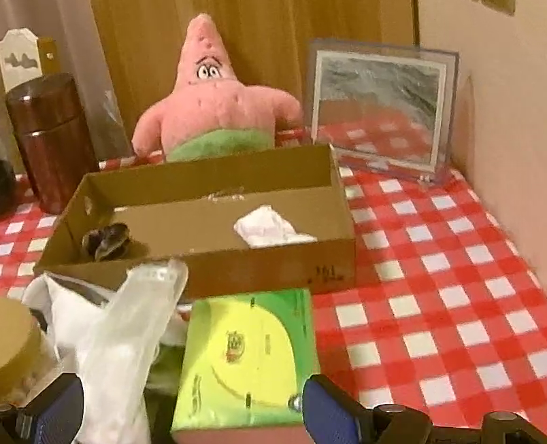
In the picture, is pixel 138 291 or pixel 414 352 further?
pixel 414 352

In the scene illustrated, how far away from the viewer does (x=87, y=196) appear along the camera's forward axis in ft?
2.155

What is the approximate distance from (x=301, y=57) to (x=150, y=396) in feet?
2.002

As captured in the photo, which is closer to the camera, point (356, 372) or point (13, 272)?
point (356, 372)

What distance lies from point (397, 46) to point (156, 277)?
18.07 inches

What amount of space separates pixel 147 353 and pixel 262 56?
1.908 feet

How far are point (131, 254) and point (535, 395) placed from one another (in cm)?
47.4

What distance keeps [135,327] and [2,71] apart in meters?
1.320

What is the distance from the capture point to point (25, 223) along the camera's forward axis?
2.303 ft

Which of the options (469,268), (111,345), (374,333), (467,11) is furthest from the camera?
(467,11)

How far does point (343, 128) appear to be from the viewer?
71.0cm

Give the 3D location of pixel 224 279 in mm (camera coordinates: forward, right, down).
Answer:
(502, -48, 57)

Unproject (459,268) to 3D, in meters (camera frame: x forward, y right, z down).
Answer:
(0.527, 0.204, 0.047)

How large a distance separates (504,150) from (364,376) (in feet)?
1.066

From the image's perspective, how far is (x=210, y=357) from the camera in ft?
1.141

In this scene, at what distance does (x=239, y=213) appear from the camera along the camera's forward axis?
0.651m

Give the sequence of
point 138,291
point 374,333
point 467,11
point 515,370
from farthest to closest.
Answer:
point 467,11 → point 374,333 → point 515,370 → point 138,291

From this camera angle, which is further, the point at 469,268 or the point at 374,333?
the point at 469,268

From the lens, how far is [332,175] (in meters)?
0.649

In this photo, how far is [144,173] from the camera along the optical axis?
2.201 feet

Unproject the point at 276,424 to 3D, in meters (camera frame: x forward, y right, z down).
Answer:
(0.301, 0.005, 0.126)

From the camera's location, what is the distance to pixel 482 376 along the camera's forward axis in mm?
406

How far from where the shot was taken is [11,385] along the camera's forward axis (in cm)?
29.9
